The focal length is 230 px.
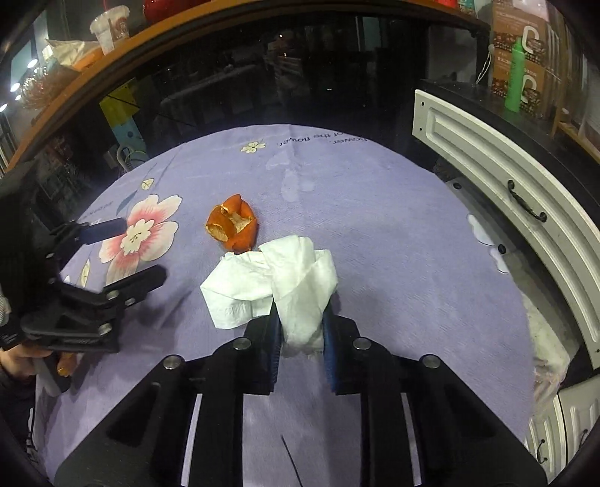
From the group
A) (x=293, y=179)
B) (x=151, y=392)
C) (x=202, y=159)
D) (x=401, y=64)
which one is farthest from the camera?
(x=401, y=64)

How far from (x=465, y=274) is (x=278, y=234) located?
161mm

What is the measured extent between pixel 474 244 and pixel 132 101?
142.1cm

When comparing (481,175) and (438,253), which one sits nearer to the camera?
(438,253)

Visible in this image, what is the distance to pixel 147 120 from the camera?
0.92 m

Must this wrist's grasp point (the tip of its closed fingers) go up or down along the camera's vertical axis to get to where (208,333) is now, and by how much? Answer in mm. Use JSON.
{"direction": "down", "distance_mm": 33}

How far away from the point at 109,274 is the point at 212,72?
153.9 cm

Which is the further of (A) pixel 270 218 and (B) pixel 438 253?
(A) pixel 270 218

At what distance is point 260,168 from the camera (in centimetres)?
27.8

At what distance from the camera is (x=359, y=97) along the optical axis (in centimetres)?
108.8

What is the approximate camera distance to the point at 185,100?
1.06 m

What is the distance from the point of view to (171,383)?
5.0 centimetres

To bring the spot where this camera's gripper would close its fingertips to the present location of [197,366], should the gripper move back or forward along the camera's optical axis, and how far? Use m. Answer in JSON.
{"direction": "back", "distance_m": 0.063}

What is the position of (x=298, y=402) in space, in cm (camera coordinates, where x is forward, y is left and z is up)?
(11.6, 0.1, -9.8)

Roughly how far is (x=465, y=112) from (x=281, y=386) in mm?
562

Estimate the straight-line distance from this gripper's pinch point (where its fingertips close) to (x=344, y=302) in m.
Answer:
0.04

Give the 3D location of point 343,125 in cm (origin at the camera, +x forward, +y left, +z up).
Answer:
(117.0, -24.3, 65.6)

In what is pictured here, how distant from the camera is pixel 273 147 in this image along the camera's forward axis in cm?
31.0

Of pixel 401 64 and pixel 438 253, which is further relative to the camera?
pixel 401 64

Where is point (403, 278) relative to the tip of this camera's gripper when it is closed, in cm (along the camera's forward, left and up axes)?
(2.6, -7.4, 0.9)

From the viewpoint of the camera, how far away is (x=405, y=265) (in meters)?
0.16

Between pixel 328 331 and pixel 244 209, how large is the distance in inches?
5.95

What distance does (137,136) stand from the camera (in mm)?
907

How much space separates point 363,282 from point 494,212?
0.62 metres

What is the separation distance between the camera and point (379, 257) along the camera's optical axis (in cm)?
17.0

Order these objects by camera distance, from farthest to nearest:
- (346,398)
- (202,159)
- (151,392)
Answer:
(202,159) > (346,398) > (151,392)

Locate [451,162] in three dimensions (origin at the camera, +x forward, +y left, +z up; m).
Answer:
(0.447, -0.365, 0.194)
